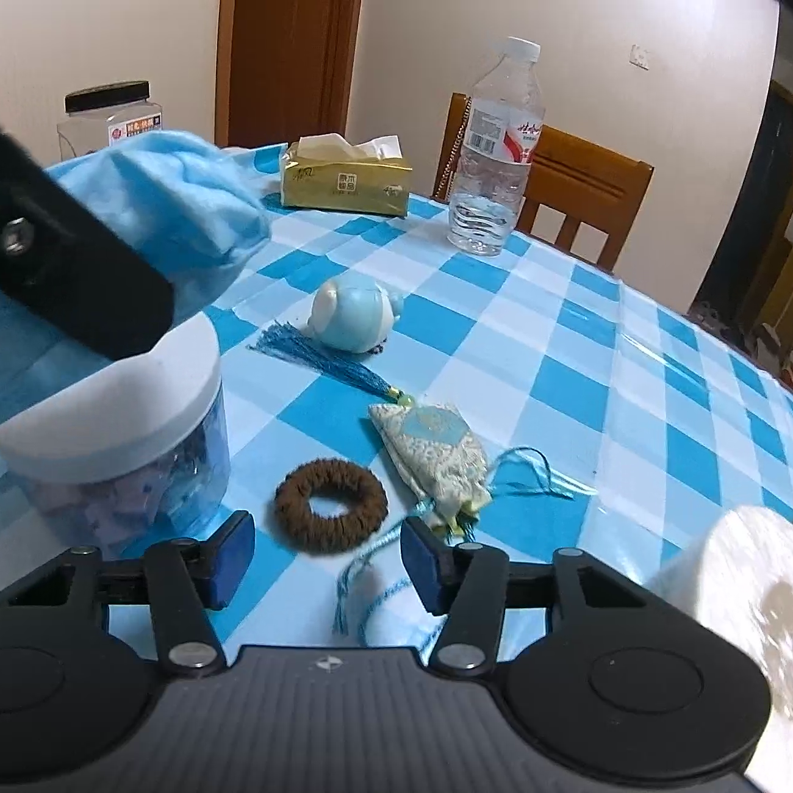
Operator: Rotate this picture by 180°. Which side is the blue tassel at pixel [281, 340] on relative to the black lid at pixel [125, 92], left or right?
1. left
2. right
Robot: 1. left
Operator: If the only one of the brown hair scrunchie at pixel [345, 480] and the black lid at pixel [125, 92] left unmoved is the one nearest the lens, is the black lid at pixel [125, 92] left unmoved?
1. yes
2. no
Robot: 2. no
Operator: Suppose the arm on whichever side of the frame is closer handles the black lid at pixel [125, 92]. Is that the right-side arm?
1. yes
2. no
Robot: 2. no
